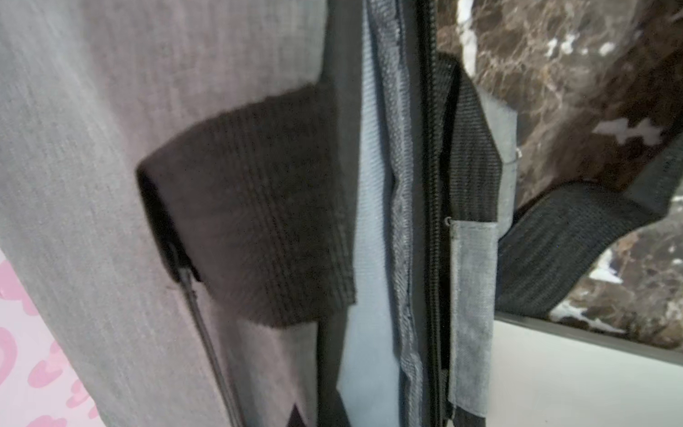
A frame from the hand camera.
[request] Which is nearer in depth, the point at (x=589, y=270) or the point at (x=516, y=407)?
[reply] the point at (x=589, y=270)
[request] Figure out whether the point at (x=621, y=350) or the point at (x=408, y=274) is nearer the camera.
[reply] the point at (x=408, y=274)
[request] Estimate the distance from the camera to the point at (x=47, y=207). Say it as you would aloud.
[reply] one hundred twenty-six millimetres
[request] So which is further, the point at (x=679, y=305) or the point at (x=411, y=56)?
[reply] the point at (x=679, y=305)
[request] Distance of the point at (x=589, y=270) relative to the point at (x=679, y=305)? Say it as you would aloud.
[reply] thirty-four millimetres
